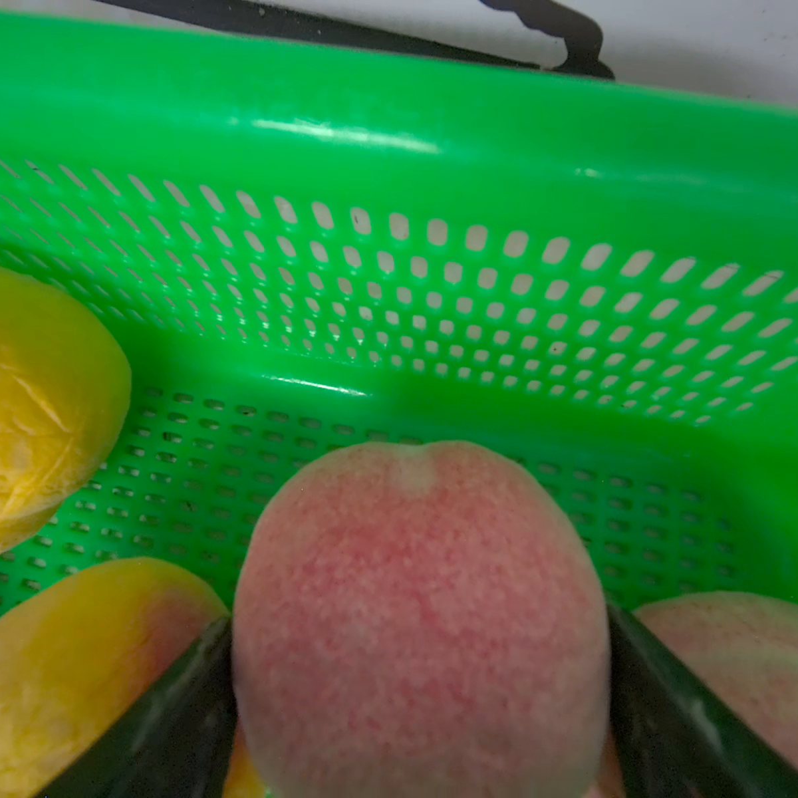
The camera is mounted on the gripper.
With respect to the gripper tips, the lateral displacement of the green basket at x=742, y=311 is 2.6 inches right.
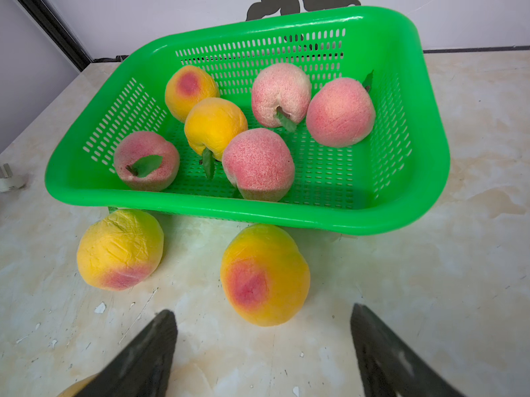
With respect to the gripper tips, the lateral displacement of the green basket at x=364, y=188 is 4.5 inches right.
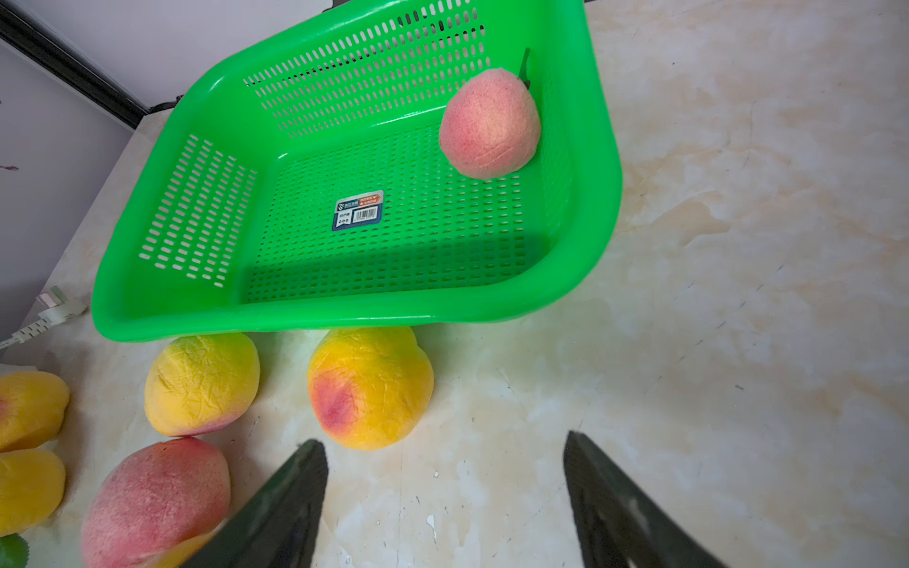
With respect to the gripper tips, the lateral displacement of the green basket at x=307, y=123 is 6.1 inches left.
